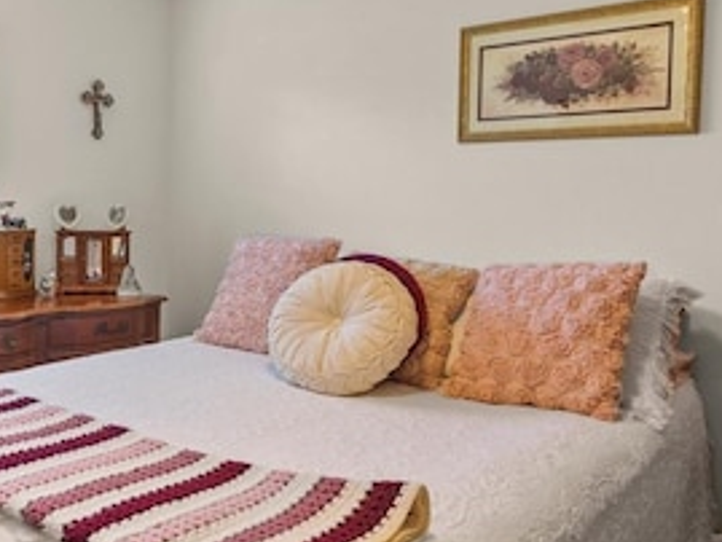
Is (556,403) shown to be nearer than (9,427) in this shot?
No

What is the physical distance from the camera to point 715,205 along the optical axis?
8.29ft

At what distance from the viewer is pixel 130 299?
10.5ft

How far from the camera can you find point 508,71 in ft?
9.28

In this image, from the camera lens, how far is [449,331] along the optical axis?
94.5 inches

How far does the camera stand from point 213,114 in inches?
145

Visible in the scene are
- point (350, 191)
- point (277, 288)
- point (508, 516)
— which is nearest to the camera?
point (508, 516)

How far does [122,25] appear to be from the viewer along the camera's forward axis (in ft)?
11.7

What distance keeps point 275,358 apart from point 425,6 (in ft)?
5.14

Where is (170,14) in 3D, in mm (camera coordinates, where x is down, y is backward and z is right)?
(-1358, -3824, -1015)

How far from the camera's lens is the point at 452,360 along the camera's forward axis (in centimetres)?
229

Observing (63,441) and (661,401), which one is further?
(661,401)

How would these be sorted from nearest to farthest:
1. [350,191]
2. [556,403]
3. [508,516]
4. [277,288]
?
[508,516]
[556,403]
[277,288]
[350,191]

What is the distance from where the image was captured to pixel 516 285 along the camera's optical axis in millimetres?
2338

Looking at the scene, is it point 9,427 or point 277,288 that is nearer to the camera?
point 9,427

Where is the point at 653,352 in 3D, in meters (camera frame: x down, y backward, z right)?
(0.22, -2.25, 0.78)

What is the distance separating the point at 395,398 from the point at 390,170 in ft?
3.97

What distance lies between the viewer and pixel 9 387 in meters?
1.93

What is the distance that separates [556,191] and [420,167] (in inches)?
21.4

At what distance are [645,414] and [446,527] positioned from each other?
3.28 ft

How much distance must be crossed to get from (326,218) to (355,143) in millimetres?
353

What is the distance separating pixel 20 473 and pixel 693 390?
1937 mm

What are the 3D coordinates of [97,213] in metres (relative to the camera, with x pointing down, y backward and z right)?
(-0.29, -3.53, -1.30)
